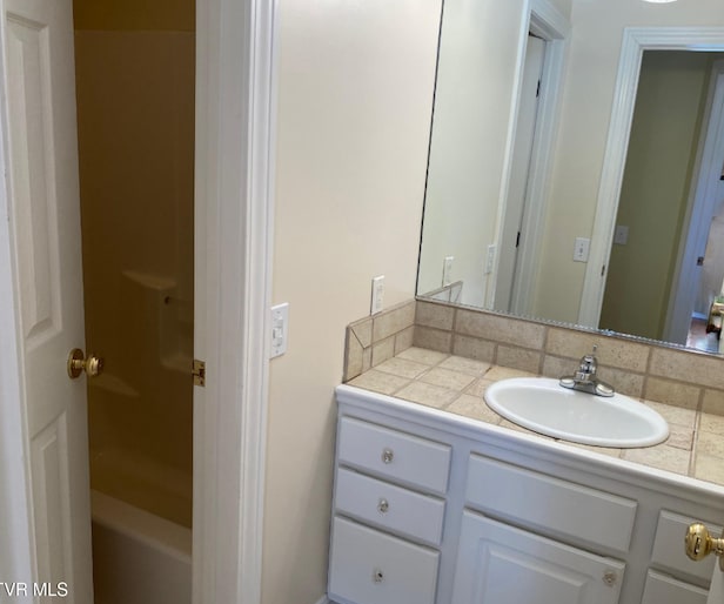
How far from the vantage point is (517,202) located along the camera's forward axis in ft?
6.85

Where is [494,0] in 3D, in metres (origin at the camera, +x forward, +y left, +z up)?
(2.00, -0.42, 0.97)

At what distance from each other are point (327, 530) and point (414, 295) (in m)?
0.80

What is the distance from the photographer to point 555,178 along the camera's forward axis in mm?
2011

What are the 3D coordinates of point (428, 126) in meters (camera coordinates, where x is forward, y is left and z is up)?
(2.00, -0.21, 0.56)

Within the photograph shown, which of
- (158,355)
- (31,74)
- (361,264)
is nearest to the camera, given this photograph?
(31,74)

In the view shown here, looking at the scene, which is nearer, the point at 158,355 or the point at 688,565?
the point at 688,565

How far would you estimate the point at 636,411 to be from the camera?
1696 mm

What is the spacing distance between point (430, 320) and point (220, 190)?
1.05m

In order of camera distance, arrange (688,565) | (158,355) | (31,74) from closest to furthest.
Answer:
(31,74), (688,565), (158,355)

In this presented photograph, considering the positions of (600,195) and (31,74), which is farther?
(600,195)

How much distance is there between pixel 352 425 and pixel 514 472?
1.49 feet

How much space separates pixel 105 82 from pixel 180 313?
2.81 ft

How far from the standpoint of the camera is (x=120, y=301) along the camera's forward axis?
2.38m

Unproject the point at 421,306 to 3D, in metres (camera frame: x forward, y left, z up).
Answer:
(2.14, -0.20, -0.01)

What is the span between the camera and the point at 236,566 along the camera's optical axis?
57.2 inches

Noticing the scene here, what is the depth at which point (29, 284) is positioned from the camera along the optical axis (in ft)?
3.76

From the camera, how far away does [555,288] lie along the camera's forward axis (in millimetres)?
1986

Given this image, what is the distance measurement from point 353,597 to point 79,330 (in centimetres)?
109

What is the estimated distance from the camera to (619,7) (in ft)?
6.01

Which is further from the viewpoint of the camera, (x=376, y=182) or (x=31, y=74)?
(x=376, y=182)

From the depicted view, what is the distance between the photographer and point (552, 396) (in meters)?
1.83

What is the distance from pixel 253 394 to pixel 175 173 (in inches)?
44.6
